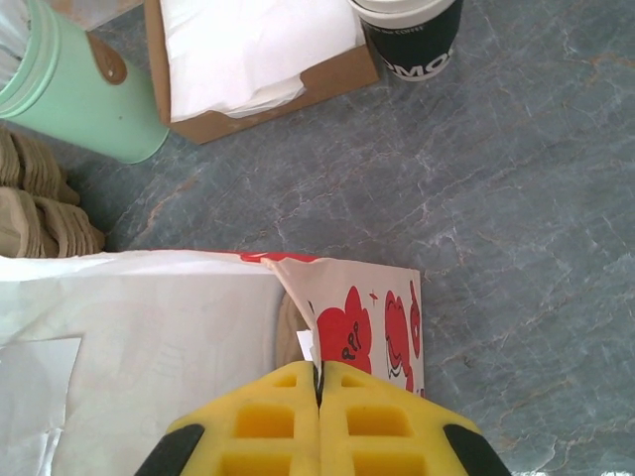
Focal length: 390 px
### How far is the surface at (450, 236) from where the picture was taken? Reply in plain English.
Close to 323 millimeters.

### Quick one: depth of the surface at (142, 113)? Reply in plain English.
Approximately 401 millimeters.

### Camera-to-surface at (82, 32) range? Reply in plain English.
The camera is 343 millimeters from the surface at (82, 32).

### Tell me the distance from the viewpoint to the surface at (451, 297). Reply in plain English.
It's roughly 317 millimeters from the lens.

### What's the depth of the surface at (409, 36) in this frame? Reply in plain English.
The camera is 273 millimeters from the surface at (409, 36).

